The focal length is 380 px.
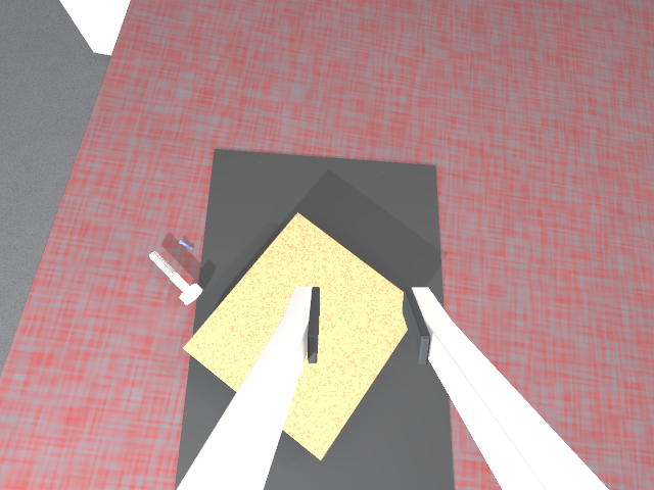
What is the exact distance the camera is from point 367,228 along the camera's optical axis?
47.5 centimetres

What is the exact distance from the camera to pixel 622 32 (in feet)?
2.011

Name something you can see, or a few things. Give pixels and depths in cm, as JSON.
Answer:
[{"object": "bolt", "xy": [176, 278], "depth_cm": 41.8}, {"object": "box", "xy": [344, 328], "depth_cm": 39.6}]

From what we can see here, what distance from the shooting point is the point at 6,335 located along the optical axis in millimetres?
1236

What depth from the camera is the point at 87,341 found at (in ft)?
1.344

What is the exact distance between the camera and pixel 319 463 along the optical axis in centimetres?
40.0

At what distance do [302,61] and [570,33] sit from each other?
17.14 inches

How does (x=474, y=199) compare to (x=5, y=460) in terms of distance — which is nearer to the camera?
(x=5, y=460)

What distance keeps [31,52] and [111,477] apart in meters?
1.802

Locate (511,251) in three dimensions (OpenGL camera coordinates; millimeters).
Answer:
(240, -9, -490)

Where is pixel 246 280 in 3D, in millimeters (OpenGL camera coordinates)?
(-85, -37, -398)

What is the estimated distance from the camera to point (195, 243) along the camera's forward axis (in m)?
0.450

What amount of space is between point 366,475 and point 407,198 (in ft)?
1.069

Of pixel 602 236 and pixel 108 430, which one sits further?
pixel 602 236

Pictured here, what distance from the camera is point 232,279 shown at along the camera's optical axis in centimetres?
44.1

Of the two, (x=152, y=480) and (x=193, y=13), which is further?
(x=193, y=13)

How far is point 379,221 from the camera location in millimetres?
479

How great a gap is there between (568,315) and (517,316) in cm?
6.9
